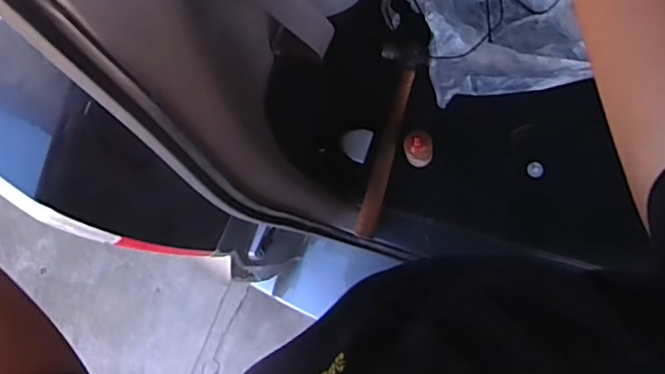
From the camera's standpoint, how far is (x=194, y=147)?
44.2cm

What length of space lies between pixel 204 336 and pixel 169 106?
1438 millimetres

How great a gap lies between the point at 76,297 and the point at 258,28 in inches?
48.47

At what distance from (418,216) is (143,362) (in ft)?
3.734

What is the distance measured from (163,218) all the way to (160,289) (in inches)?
50.12

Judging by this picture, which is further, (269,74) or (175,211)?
(269,74)

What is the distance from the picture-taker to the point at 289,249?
104.7cm

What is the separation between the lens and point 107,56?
1.073 ft

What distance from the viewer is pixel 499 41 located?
930 mm

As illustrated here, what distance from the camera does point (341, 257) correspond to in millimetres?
1038

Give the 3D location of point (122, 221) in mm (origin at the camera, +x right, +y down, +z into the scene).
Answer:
(-185, 30, 486)

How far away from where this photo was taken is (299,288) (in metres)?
1.059

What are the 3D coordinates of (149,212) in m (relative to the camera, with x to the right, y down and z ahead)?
(-0.170, 0.024, 0.512)

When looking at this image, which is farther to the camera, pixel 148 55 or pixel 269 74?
pixel 269 74

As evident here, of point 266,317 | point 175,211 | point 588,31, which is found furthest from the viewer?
point 266,317

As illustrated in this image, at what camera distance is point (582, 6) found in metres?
0.288

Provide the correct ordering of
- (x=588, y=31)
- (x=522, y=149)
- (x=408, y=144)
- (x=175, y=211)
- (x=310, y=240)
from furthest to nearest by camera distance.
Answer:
(x=310, y=240)
(x=522, y=149)
(x=408, y=144)
(x=175, y=211)
(x=588, y=31)

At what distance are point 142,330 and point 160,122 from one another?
4.862ft

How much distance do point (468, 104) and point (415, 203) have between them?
19.2 cm

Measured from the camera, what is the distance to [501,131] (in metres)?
0.932

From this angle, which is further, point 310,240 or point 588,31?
point 310,240

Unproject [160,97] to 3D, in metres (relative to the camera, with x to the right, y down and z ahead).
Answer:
(-0.118, -0.061, 0.380)

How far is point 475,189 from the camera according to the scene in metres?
0.969
